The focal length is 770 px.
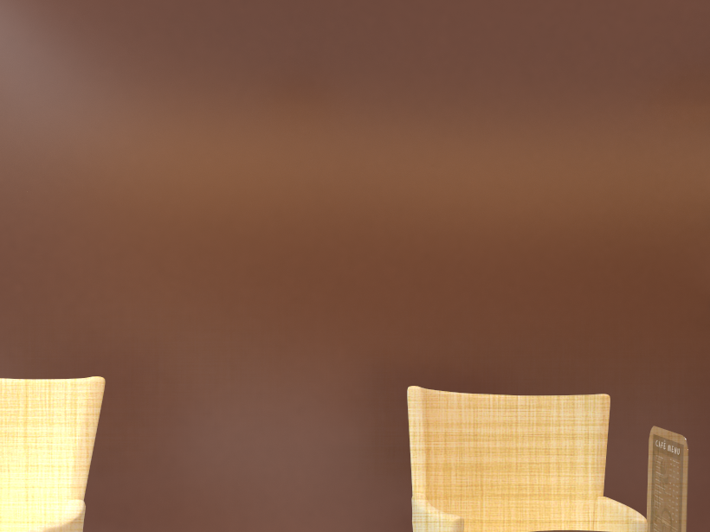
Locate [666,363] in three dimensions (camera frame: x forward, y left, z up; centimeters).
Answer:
(346, -141, -44)

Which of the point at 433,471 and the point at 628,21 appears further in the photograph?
the point at 628,21

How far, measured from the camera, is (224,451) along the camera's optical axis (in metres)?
3.41

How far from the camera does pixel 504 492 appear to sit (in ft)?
8.92

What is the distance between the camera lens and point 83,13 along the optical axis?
3.43 metres

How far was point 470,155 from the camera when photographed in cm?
359

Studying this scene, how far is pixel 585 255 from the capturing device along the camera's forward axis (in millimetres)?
3537

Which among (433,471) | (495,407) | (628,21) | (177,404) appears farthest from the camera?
(628,21)

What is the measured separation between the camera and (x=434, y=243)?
11.7ft

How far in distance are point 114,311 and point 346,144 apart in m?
1.28

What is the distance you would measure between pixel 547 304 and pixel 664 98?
1.11 meters

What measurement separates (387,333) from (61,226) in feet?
4.95

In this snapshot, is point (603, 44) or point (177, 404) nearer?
point (177, 404)

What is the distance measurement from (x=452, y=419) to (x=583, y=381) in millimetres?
1066

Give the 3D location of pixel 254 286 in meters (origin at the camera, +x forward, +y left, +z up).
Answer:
(3.47, 0.45, -0.09)

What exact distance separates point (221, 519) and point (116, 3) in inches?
92.1

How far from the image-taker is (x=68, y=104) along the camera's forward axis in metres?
3.39

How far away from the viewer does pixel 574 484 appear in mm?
2649

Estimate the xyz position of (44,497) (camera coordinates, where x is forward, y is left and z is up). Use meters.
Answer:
(2.25, 0.91, -0.68)

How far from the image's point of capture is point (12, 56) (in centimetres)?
335

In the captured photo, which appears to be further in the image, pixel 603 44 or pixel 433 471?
pixel 603 44

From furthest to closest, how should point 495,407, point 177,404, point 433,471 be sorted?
point 177,404 → point 495,407 → point 433,471

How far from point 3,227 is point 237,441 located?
4.48 ft
